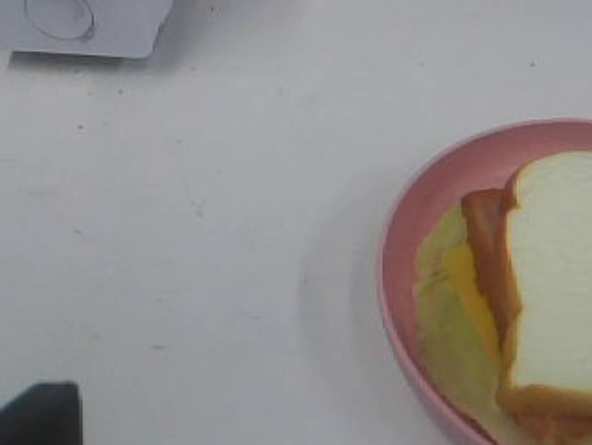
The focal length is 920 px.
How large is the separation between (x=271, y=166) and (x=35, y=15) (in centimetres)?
15.6

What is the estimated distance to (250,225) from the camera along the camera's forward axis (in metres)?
0.468

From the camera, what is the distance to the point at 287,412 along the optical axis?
0.396 meters

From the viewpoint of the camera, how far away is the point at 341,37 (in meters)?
0.574

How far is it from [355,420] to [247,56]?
257 mm

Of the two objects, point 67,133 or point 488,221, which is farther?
point 67,133

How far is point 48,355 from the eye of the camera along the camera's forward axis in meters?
0.419

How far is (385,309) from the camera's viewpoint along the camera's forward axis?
1.274ft

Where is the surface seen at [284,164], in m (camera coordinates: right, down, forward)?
(-0.006, -0.032, 0.499)

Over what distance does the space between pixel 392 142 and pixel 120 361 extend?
0.193 metres

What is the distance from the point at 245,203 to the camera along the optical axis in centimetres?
47.9

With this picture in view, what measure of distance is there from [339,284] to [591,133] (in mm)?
151

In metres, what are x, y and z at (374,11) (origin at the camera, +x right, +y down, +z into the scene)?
(0.051, -0.137, 0.592)

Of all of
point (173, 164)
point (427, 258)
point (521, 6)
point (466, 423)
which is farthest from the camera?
point (521, 6)

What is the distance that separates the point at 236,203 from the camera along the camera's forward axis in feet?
1.572

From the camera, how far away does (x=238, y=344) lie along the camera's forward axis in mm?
420

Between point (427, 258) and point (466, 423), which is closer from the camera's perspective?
point (466, 423)

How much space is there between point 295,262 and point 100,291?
9.3 cm

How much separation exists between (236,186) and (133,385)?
127 millimetres

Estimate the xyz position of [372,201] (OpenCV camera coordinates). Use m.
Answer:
(0.040, -0.011, 0.479)

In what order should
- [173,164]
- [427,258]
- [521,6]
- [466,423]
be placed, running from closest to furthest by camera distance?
[466,423]
[427,258]
[173,164]
[521,6]

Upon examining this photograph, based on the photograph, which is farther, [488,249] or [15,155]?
[15,155]

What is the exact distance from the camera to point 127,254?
0.457 m
